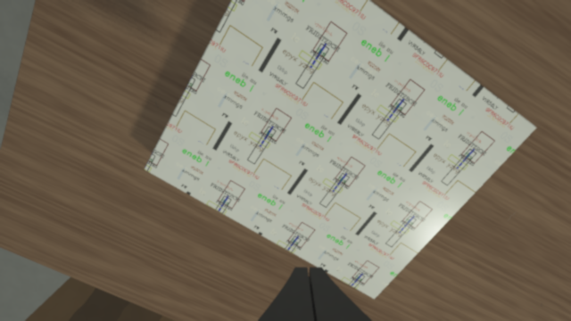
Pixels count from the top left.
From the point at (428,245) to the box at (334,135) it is 0.142 m.
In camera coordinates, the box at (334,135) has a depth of 0.196 m.
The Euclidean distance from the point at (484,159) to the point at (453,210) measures 0.042 m.
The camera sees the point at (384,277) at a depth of 0.232 m.
